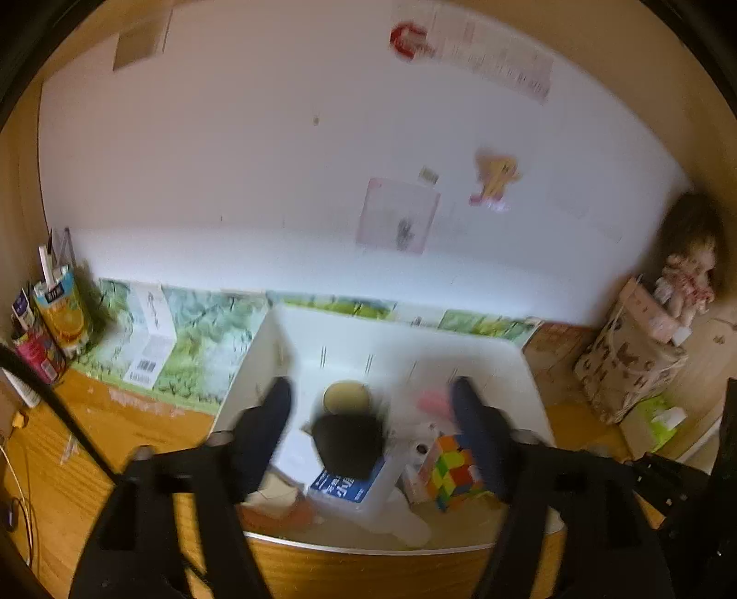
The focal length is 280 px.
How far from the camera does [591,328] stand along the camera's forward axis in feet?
1.255

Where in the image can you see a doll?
(686,281)

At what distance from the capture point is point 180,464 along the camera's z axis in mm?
61

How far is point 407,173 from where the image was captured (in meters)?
0.242

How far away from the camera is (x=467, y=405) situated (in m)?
0.097

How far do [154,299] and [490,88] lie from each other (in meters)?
0.467

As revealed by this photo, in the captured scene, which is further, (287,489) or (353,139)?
(353,139)

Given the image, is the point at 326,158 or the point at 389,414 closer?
the point at 326,158

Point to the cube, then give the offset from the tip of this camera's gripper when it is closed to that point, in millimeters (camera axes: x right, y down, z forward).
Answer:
[454,469], offset (70, 97, 66)

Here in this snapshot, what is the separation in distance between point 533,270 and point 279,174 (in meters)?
0.309

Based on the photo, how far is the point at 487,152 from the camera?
0.745 feet

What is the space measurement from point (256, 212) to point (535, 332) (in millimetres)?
403

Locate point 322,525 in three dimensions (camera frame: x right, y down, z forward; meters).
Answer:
(-0.043, 0.201, 0.204)

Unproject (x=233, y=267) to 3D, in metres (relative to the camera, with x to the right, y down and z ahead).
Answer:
(-0.151, -0.046, 0.290)

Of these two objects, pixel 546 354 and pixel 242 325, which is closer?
pixel 242 325

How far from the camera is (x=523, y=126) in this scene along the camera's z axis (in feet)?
0.680

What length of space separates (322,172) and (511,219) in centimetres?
20.3

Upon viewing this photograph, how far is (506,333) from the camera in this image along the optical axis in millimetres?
363

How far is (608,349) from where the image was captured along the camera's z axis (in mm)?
338
